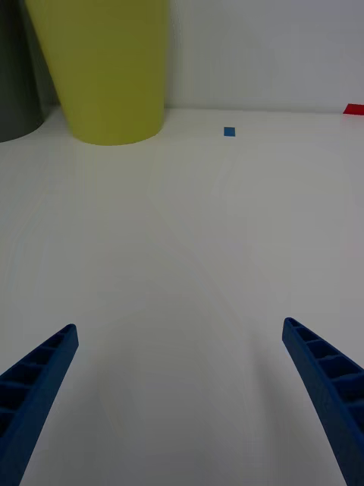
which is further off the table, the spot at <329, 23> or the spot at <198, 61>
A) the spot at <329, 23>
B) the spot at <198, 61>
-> A
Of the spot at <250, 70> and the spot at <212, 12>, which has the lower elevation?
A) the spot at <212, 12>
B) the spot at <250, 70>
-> B
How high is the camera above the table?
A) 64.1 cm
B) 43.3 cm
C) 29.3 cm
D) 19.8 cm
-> D
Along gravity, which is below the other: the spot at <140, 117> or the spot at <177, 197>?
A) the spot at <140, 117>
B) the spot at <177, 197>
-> B
